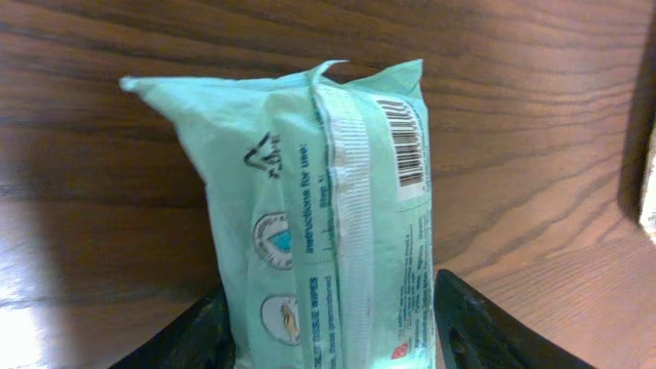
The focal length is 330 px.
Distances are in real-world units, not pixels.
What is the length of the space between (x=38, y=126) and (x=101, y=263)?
34 millimetres

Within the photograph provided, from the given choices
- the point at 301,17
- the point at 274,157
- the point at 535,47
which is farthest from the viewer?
the point at 535,47

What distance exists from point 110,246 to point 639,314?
430 millimetres

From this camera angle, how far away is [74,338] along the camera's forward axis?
79 millimetres

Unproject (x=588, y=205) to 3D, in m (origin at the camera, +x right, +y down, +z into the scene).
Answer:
(0.170, 0.015, 0.212)

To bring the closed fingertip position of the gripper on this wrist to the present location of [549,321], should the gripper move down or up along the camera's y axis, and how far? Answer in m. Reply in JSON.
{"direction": "down", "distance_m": 0.055}

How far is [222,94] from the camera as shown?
7.2 cm

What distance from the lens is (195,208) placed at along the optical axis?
8.8 centimetres

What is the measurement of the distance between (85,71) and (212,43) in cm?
2.9

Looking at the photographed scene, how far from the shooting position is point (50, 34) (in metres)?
0.067

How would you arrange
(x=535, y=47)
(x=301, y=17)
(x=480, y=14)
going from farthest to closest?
(x=535, y=47) > (x=480, y=14) > (x=301, y=17)

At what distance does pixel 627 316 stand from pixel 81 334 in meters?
0.402

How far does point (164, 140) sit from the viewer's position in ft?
0.267

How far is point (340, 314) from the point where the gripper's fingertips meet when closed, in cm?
1.9

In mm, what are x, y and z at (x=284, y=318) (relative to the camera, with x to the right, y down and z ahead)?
(-9, 30, 74)

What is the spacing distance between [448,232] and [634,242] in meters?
0.239

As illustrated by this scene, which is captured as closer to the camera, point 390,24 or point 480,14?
point 390,24

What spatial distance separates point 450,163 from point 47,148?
0.422ft

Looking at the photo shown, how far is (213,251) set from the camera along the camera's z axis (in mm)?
93

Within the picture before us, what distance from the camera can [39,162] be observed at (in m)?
0.070

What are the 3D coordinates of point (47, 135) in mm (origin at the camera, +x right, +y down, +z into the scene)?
(-59, -10, 70)

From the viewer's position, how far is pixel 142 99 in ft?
0.254

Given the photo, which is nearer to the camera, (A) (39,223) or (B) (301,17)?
(A) (39,223)

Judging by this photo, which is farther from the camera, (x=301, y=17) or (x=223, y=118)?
(x=301, y=17)

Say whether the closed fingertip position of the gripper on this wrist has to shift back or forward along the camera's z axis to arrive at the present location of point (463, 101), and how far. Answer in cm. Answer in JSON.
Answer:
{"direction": "forward", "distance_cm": 3.9}

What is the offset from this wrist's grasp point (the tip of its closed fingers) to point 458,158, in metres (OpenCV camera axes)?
(0.056, -0.045, 0.043)

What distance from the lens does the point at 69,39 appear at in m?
0.069
